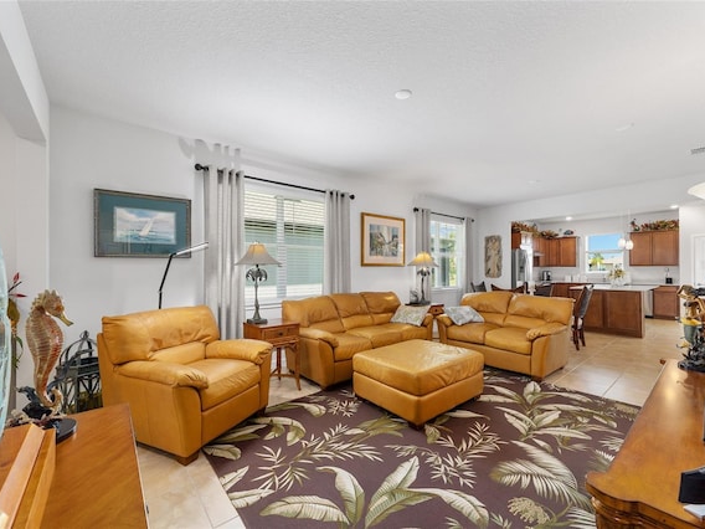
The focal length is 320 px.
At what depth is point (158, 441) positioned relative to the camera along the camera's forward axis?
6.89ft

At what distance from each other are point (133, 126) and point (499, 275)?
6.78 meters

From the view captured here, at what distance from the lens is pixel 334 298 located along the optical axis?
4.15 meters

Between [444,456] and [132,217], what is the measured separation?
11.0ft

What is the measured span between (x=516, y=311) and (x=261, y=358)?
344cm

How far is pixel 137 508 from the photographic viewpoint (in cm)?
90

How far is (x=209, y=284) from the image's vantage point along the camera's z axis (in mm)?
3449

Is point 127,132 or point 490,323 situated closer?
point 127,132

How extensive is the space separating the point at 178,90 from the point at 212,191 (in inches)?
45.0

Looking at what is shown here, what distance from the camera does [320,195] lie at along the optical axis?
4513mm

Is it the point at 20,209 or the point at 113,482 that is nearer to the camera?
the point at 113,482

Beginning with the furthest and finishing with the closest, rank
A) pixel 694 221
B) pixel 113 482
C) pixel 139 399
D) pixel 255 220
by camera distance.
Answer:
1. pixel 694 221
2. pixel 255 220
3. pixel 139 399
4. pixel 113 482

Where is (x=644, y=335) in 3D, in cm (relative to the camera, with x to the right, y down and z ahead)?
(510, 125, 572)

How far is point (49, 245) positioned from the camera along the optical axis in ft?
8.53

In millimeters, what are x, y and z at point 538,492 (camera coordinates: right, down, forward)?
(1023, 1260, 1797)

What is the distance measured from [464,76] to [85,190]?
3.31 m

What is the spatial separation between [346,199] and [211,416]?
11.0 feet

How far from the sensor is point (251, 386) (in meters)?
2.54

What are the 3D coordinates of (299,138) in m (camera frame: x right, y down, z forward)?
(-0.57, -1.35, 3.43)

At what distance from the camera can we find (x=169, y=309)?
279 centimetres

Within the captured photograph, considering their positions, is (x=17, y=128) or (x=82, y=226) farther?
(x=82, y=226)

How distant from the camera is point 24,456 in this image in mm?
879

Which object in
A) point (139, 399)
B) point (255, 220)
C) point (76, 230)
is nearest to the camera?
point (139, 399)
